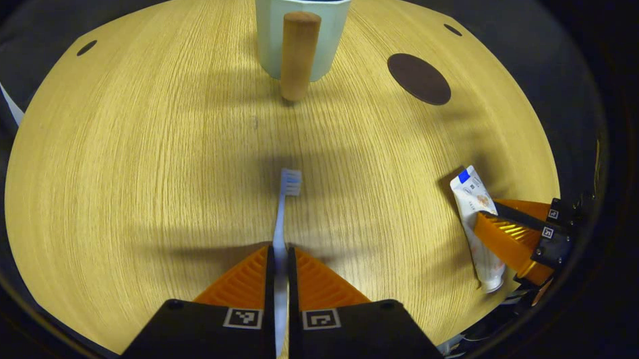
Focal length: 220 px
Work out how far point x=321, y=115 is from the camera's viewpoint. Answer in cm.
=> Roughly 20 centimeters.
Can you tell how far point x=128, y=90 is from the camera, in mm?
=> Looks like 156 millimeters.
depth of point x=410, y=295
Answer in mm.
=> Somewhere near 169 millimeters.
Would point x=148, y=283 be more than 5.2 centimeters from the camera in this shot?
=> Yes
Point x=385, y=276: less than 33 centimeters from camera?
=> Yes
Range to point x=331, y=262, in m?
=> It's about 0.16 meters away.
